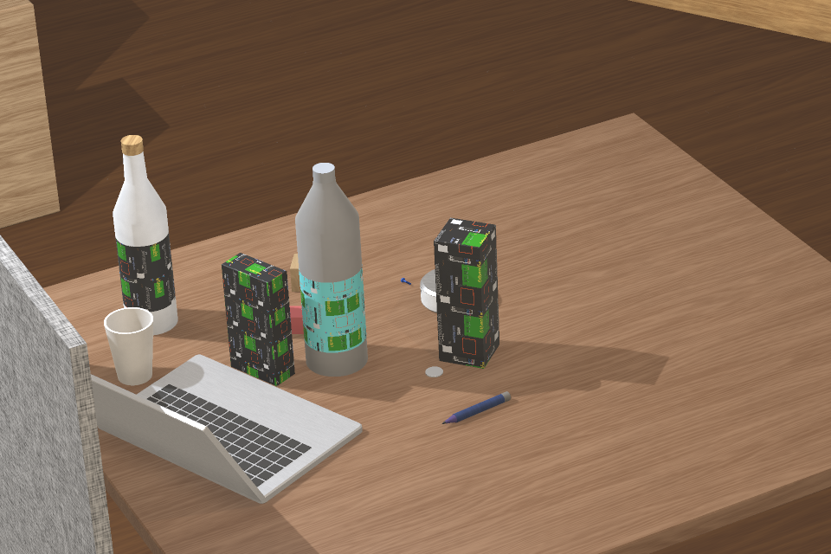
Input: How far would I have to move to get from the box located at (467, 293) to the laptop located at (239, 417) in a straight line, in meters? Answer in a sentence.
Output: In the real scene, the box located at (467, 293) and the laptop located at (239, 417) are separated by 0.36m, point to point.
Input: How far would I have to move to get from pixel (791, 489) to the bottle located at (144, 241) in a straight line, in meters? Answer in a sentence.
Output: In the real scene, pixel (791, 489) and the bottle located at (144, 241) are separated by 0.98m, point to point.
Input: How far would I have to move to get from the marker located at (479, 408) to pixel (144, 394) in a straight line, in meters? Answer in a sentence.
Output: In the real scene, the marker located at (479, 408) and pixel (144, 394) are separated by 0.47m, point to point.
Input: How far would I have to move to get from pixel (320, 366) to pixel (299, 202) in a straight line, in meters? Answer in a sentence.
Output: In the real scene, pixel (320, 366) and pixel (299, 202) are separated by 2.06m, point to point.
